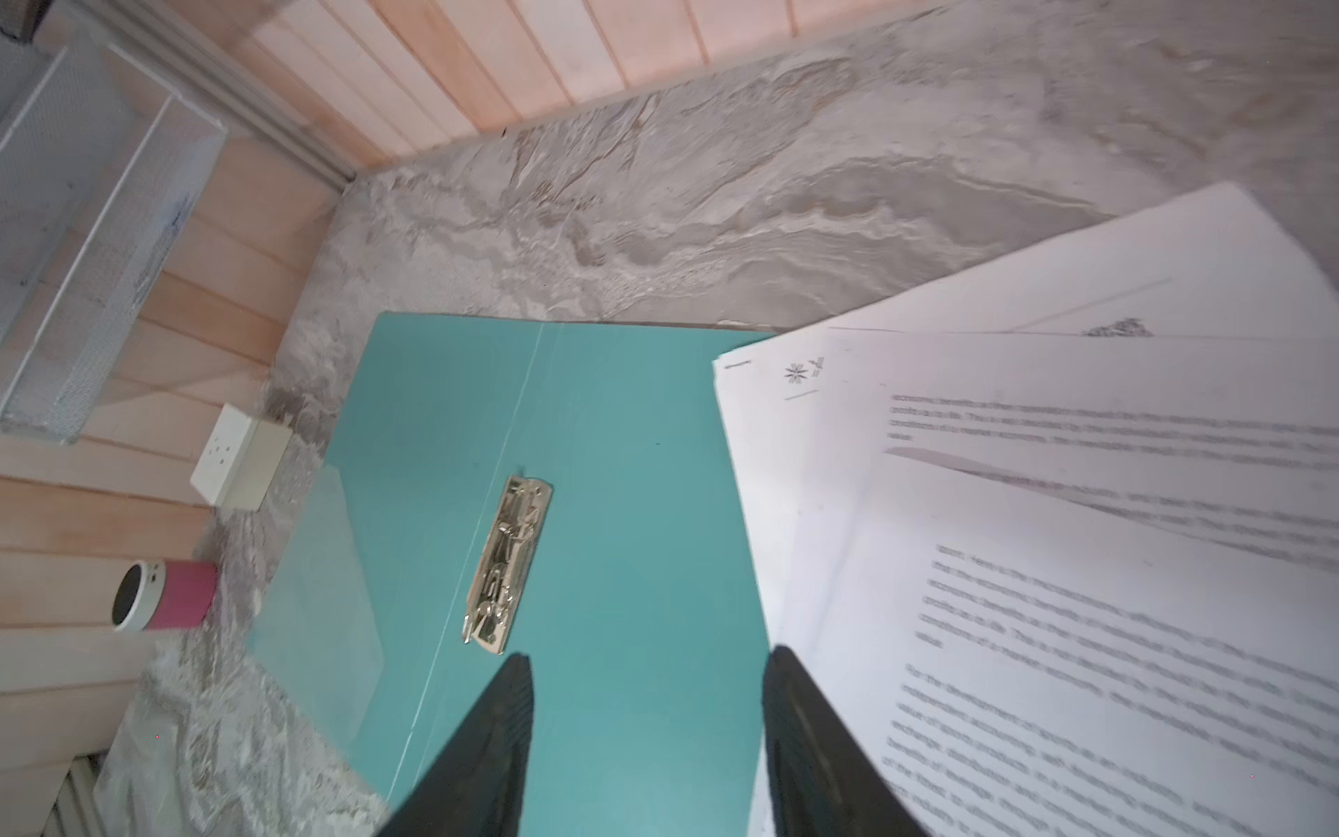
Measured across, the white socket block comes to 81 millimetres.
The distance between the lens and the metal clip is 298 millimetres.
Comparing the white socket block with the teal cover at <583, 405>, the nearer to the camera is the teal cover.
